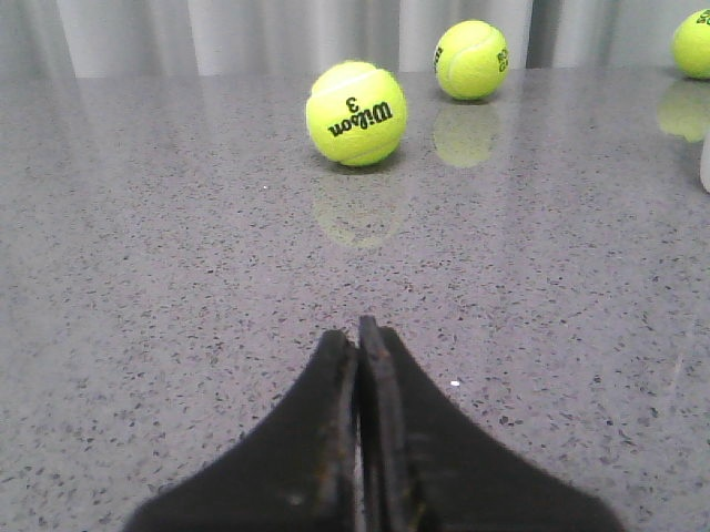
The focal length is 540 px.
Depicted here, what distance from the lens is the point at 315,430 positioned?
78 millimetres

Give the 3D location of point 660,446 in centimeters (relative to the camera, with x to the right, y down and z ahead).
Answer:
(9.4, 6.3, 16.9)

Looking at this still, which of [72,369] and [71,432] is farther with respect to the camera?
[72,369]

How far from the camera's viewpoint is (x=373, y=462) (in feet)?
0.32

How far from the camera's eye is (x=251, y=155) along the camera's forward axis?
0.41 m

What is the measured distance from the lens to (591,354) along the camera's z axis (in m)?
0.20

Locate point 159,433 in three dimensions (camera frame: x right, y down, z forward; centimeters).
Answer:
(-6.5, 6.4, 18.1)

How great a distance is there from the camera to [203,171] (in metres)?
0.38

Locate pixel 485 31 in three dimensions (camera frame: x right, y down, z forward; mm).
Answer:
(112, -182, 474)

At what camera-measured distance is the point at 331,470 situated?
6.8 cm

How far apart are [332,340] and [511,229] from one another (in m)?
0.20

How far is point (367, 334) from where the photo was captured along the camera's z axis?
11.7 centimetres

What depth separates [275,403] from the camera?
189 millimetres

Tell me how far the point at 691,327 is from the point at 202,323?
0.651 feet

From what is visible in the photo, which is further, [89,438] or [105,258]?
[105,258]

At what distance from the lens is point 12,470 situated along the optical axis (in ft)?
0.56

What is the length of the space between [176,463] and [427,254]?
151 mm

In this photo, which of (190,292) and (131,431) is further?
(190,292)

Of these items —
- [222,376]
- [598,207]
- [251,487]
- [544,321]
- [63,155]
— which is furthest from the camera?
[63,155]

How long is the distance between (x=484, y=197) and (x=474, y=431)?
10.31 inches

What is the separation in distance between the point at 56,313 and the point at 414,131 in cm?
29.4

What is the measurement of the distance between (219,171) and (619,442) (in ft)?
0.97

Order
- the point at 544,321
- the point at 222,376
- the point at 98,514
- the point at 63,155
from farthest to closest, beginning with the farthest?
the point at 63,155
the point at 544,321
the point at 222,376
the point at 98,514
